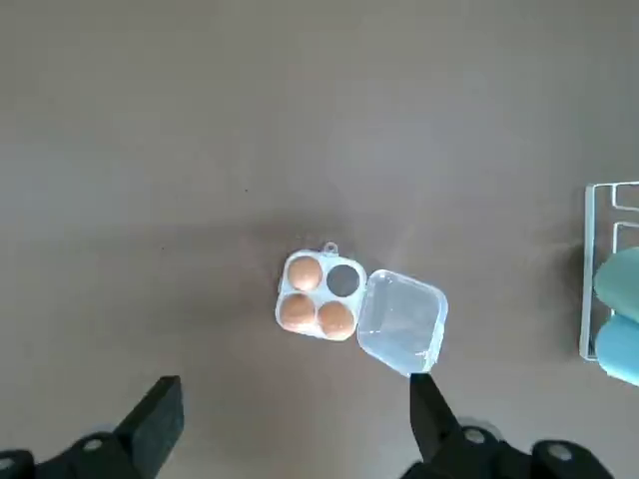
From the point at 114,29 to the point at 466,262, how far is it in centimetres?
53.0

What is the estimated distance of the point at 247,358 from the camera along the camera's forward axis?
520 millimetres

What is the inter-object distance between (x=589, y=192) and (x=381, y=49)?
0.31 meters

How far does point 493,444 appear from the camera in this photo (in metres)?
0.09

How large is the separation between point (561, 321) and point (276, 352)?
379mm

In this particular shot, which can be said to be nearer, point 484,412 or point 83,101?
point 83,101

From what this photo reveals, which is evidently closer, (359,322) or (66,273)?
(359,322)

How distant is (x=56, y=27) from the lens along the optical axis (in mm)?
474

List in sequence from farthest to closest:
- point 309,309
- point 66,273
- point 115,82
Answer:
point 66,273 → point 115,82 → point 309,309

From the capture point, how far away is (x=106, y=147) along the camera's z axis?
49.0 cm

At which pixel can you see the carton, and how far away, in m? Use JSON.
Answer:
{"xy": [359, 307], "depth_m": 0.457}

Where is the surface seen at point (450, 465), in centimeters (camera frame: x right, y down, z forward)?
(2.7, 4.6, 7.9)

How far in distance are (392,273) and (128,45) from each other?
1.403 ft

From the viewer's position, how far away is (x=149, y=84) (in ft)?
1.57

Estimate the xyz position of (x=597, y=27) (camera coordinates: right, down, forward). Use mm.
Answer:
(331, -256, 460)

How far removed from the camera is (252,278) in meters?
0.51

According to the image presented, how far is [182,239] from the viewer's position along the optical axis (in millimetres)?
503

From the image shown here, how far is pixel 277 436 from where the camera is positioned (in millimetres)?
532
